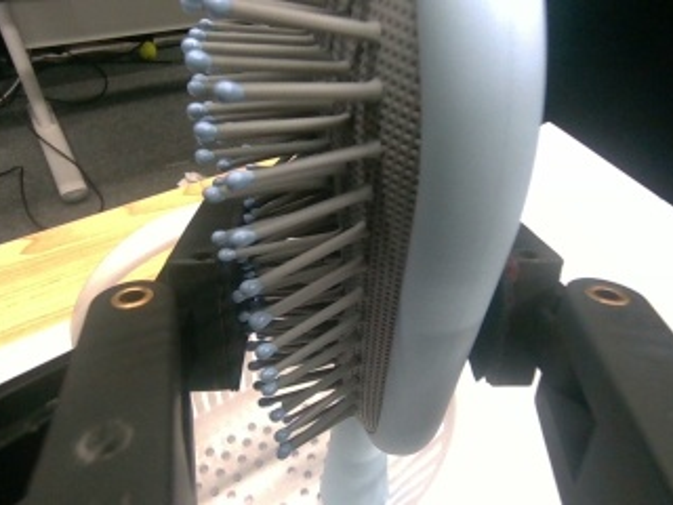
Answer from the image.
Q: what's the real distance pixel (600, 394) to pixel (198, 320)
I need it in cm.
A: 6.4cm
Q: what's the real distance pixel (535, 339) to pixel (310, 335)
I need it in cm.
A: 4.3cm
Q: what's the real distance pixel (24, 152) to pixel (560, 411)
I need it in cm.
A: 157.8cm
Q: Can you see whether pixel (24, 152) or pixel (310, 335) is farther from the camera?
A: pixel (24, 152)
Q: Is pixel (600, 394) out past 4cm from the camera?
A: yep
